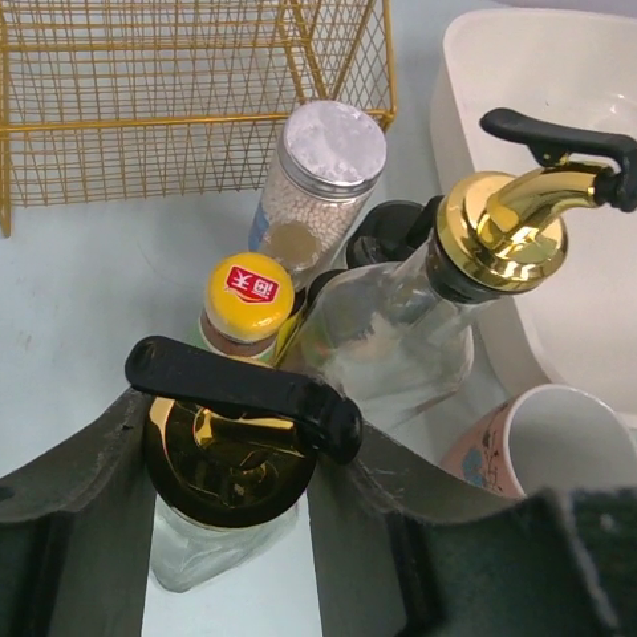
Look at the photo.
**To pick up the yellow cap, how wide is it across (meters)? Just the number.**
0.031

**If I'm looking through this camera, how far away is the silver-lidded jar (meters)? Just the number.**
0.294

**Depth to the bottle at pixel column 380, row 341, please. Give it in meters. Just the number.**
0.202

